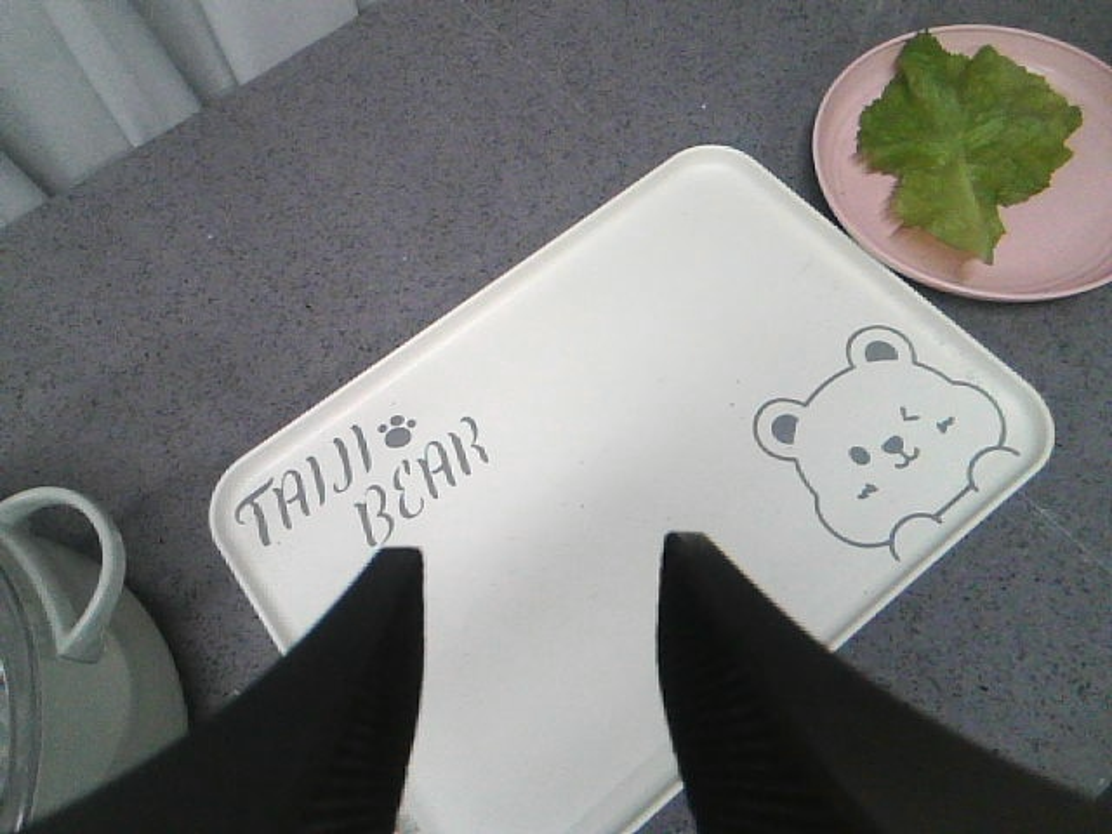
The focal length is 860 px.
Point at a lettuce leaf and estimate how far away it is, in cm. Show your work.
Location: (970, 131)
Endpoints: (882, 94), (1038, 191)
Span in the image = √((1038 - 882)² + (191 - 94)²) = 184 px
True span ≈ 10.7 cm
Distance from the camera = focal length · true span / span in the image = 860 · 10.7 / 184 = 50.0 cm
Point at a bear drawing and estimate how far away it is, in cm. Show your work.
Location: (893, 438)
Endpoints: (838, 374), (948, 511)
Span in the image = √((948 - 838)² + (511 - 374)²) = 176 px
True span ≈ 8.7 cm
Distance from the camera = focal length · true span / span in the image = 860 · 8.7 / 176 = 42.5 cm
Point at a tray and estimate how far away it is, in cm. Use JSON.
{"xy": [701, 364], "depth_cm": 47.4}
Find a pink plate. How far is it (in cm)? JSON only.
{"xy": [1055, 244], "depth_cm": 48.8}
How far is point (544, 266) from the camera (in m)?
0.510
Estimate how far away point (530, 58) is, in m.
0.601
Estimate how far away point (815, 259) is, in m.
0.493
